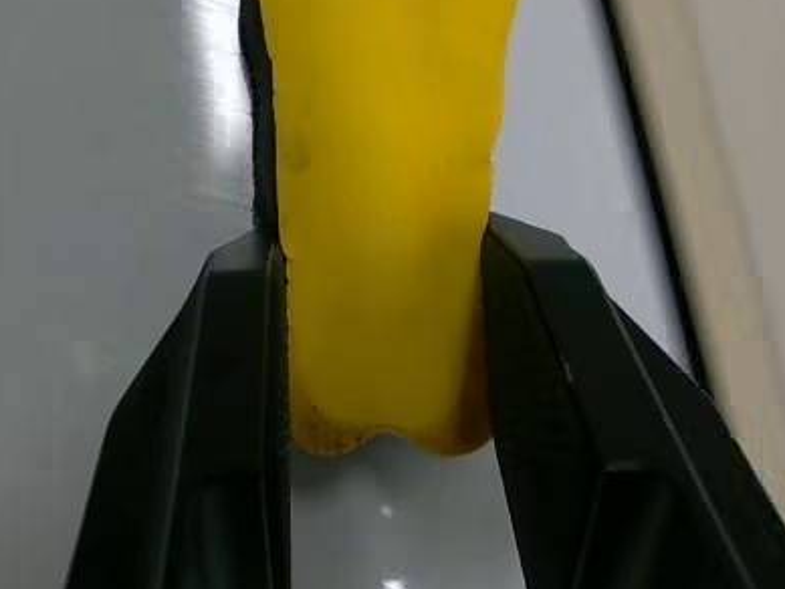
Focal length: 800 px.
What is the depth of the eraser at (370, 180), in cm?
9.7
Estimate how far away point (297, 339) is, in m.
0.09
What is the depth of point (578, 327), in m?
0.07
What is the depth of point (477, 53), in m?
0.10
